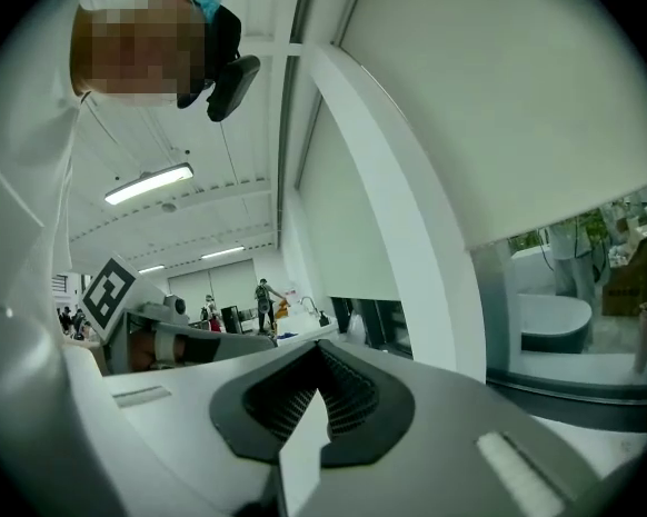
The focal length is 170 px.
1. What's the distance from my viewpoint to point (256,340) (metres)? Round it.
0.13
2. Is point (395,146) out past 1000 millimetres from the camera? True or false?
false
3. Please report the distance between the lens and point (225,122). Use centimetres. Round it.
129
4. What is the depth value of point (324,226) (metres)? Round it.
1.66
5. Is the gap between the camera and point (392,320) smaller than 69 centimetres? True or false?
false
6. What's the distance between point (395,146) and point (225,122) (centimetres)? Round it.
179
